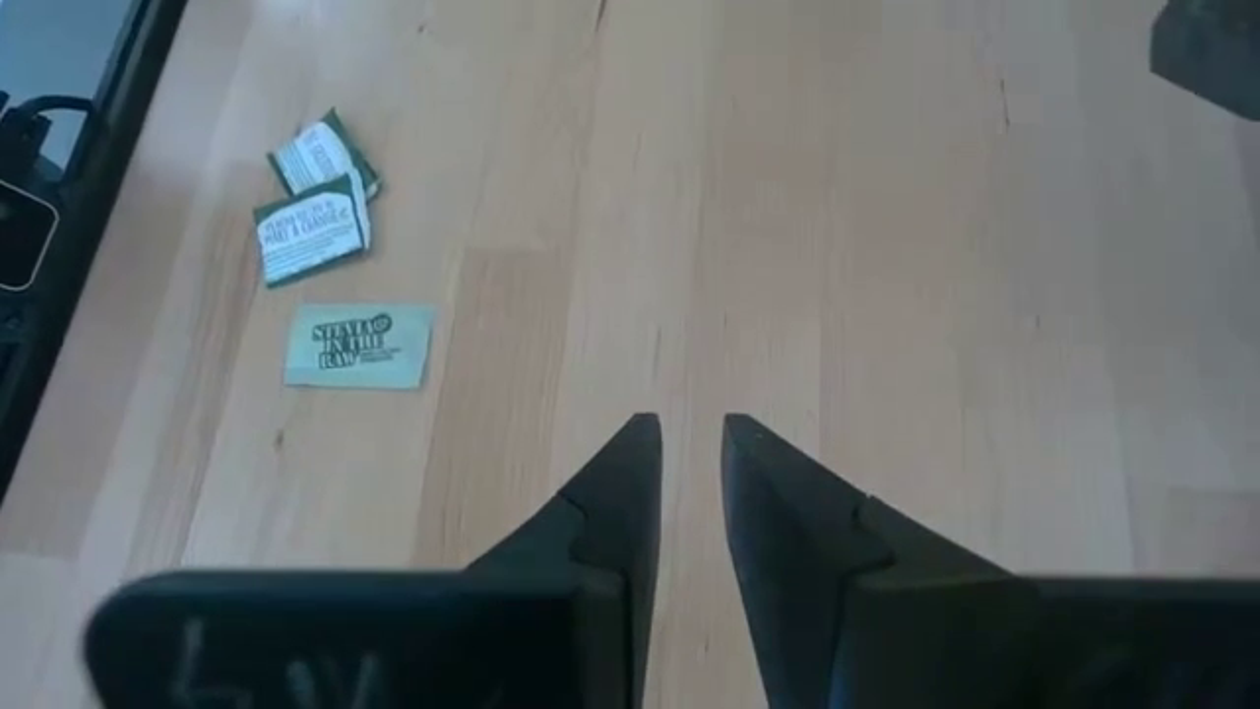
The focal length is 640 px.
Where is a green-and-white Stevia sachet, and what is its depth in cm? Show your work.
Pixel: (321, 154)
Opposite edges: (291, 194), (357, 150)
Size in the image = √((357 - 291)² + (194 - 150)²) = 79 px
True size ≈ 3.5 cm
Distance from the camera = focal length × true size / size in the image = 640 × 3.5 / 79 = 28.4 cm
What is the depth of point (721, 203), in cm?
24.7
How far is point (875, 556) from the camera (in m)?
0.062
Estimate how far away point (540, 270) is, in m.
0.251
